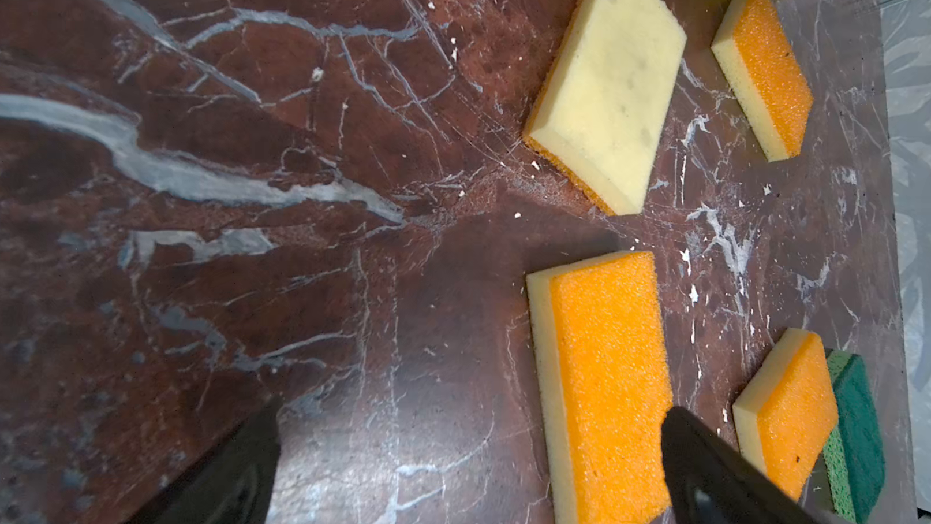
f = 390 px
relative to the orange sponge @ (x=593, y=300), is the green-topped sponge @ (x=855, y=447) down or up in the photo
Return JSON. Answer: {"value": "down"}
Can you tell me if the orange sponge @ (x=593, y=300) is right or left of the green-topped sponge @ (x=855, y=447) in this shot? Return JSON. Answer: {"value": "left"}
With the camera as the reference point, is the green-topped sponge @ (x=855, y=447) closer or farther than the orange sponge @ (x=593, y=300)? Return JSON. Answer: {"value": "farther"}
